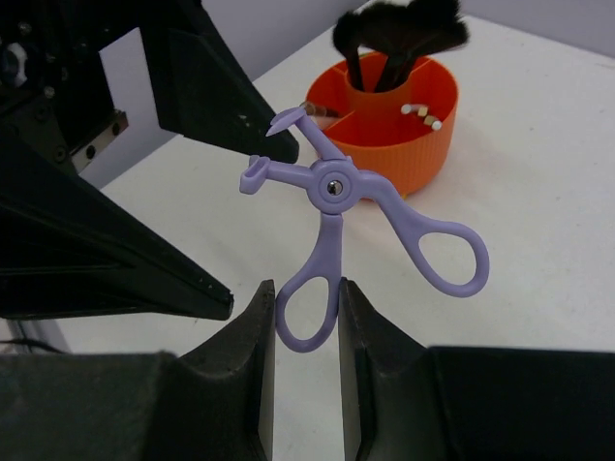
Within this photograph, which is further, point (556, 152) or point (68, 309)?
point (556, 152)

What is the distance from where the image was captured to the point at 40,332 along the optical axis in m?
0.403

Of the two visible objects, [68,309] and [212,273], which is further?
[212,273]

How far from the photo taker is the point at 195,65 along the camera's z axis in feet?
0.560

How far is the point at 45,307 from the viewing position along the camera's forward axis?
0.128m

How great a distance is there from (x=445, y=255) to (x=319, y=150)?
276mm

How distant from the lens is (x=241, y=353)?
0.081 metres

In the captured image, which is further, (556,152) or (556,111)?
(556,111)

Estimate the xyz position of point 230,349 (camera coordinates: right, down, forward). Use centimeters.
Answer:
(-1.7, 2.6, 8.3)

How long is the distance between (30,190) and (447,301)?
1.062ft

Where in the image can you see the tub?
(403, 142)

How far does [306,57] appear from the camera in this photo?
1.964ft

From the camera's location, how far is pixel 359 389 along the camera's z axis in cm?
7.6

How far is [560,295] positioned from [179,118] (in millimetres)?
334

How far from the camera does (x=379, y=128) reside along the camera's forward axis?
0.365 meters

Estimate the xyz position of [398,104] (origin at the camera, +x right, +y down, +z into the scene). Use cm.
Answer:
(8.3, -11.5, 34.5)

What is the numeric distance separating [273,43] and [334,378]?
54.0 cm

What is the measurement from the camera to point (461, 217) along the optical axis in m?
0.388
